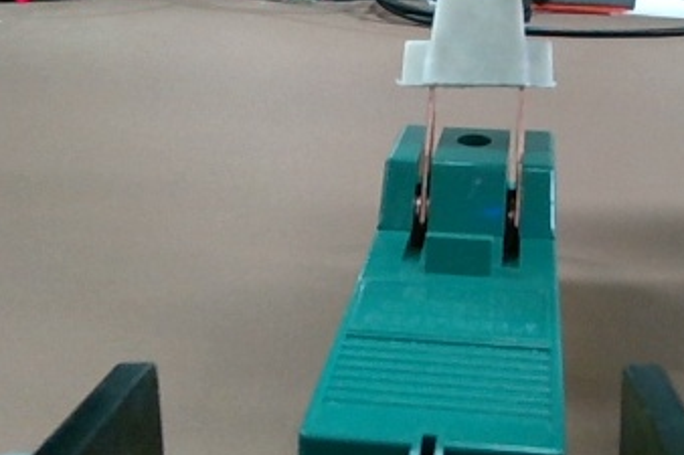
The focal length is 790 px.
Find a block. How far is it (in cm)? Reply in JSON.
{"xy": [442, 346], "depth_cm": 14.8}
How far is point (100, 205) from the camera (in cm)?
27.3
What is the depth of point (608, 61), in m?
0.482
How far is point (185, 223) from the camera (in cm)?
26.1
